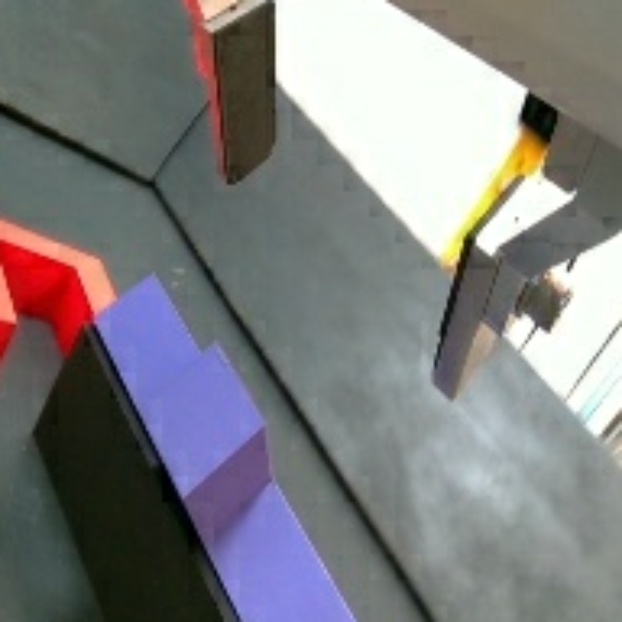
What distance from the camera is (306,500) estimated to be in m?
0.350

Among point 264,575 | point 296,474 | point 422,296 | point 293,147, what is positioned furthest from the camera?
point 293,147

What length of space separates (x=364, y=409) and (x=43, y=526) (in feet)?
0.908

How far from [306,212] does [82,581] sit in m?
0.390

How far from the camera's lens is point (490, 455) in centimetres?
41.4

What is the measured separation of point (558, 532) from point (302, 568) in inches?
11.67

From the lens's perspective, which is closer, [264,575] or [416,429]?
[264,575]

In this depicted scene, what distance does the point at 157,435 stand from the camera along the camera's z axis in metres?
0.156

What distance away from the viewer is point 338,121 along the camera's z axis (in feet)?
2.618

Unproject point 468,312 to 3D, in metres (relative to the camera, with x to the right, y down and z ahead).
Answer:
(0.034, 0.000, 0.110)

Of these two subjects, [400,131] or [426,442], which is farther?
[400,131]

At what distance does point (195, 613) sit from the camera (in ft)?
0.546

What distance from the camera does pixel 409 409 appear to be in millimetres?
430

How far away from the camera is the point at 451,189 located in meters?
0.724

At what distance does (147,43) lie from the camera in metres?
0.543

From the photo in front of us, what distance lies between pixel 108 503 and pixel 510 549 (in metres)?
0.304

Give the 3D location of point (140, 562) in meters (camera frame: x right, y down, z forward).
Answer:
(-0.062, 0.069, 0.182)

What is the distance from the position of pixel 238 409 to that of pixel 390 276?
0.359 m

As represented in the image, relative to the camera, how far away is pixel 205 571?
168 millimetres

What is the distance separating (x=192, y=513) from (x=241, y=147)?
0.087 m

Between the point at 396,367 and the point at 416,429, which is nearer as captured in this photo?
the point at 416,429

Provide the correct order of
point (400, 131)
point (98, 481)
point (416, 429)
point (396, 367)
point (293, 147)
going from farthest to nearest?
1. point (400, 131)
2. point (293, 147)
3. point (396, 367)
4. point (416, 429)
5. point (98, 481)

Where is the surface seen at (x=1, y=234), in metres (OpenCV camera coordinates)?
(-0.153, -0.028, 0.250)
